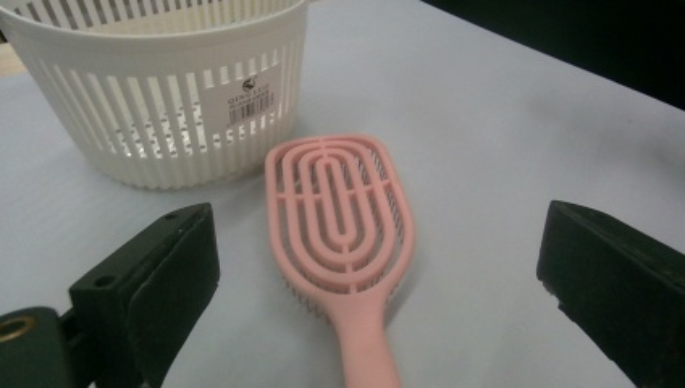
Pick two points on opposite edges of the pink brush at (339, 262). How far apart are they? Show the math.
Real span ~ 6.1 cm
Endpoints: (280, 267), (409, 258)
Span in the image = sqrt((409 - 280)**2 + (267 - 258)**2) = 129 px
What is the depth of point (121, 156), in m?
0.193
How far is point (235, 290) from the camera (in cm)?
18.5
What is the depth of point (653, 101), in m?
0.416
